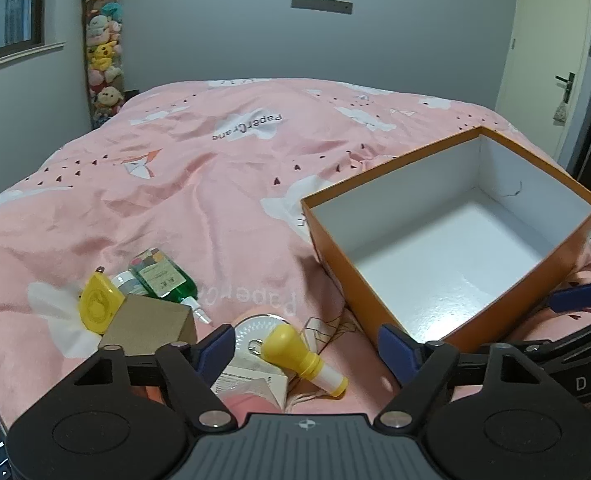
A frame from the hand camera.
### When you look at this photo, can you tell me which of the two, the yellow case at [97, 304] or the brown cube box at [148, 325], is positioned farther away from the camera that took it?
The yellow case.

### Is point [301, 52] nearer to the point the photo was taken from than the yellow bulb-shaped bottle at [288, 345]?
Nope.

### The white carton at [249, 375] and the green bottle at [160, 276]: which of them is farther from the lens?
The green bottle.

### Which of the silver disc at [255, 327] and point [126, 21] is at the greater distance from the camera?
Point [126, 21].

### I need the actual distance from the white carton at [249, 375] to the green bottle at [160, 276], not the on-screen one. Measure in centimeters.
14.7 cm.

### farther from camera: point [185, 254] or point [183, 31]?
Point [183, 31].

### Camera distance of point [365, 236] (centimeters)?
40.6 cm.

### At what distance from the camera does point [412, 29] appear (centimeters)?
179.3 cm.

